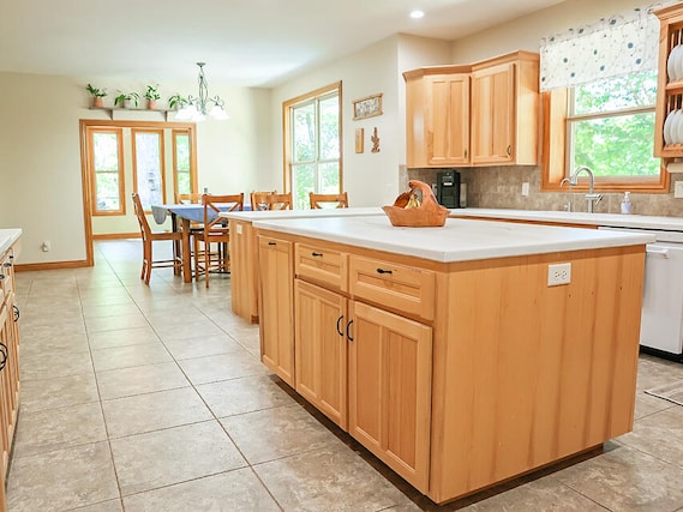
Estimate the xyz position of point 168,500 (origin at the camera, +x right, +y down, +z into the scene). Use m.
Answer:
(-0.60, 0.85, 1.88)

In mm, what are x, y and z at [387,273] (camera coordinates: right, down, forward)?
(155, 61, 1877)

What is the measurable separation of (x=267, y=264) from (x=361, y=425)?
1.08m

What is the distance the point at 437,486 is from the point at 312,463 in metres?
0.58

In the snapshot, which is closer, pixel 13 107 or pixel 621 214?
pixel 621 214

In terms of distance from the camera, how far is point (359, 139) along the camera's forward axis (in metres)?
6.07

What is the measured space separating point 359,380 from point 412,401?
0.33 meters

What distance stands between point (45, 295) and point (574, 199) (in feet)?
16.5

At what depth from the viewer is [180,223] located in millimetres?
6186

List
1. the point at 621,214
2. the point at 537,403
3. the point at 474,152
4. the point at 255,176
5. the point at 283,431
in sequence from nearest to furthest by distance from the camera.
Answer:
the point at 537,403 → the point at 283,431 → the point at 621,214 → the point at 474,152 → the point at 255,176

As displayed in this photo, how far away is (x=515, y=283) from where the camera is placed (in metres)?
1.78

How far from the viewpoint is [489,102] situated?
4866mm

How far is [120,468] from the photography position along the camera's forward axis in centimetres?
210

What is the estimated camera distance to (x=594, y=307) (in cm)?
199

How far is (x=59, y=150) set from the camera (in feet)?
23.2

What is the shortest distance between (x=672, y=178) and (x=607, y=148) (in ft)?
2.17

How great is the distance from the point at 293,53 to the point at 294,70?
2.90 feet

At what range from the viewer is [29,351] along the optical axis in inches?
141

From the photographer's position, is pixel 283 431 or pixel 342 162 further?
pixel 342 162

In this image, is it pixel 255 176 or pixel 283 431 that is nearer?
pixel 283 431

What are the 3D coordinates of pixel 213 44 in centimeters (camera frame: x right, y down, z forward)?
(-135, -222, 571)

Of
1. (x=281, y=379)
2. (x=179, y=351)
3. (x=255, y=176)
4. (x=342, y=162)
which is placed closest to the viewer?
(x=281, y=379)

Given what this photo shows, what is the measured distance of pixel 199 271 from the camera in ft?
21.9
